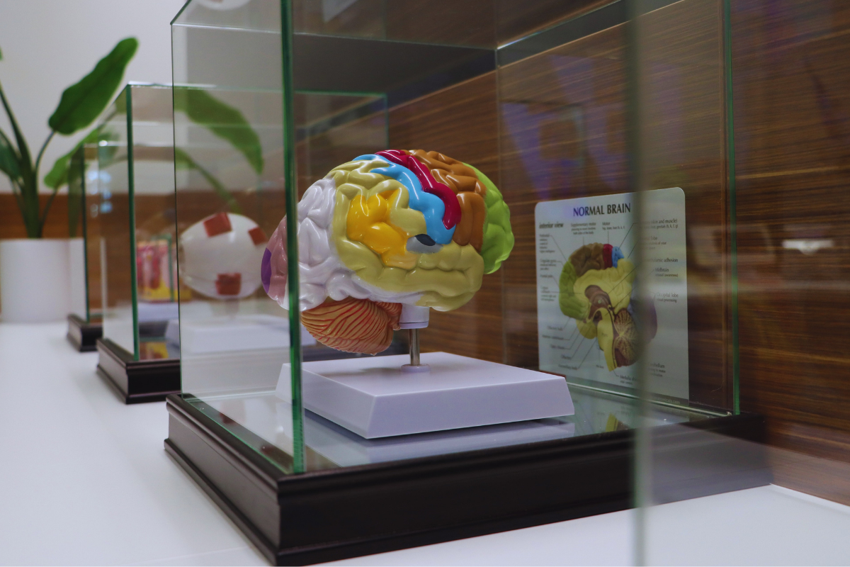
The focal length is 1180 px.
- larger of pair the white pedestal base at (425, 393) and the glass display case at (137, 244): glass display case
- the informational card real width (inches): 6.7
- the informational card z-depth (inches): 41.1
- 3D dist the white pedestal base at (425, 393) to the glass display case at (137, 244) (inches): 25.9
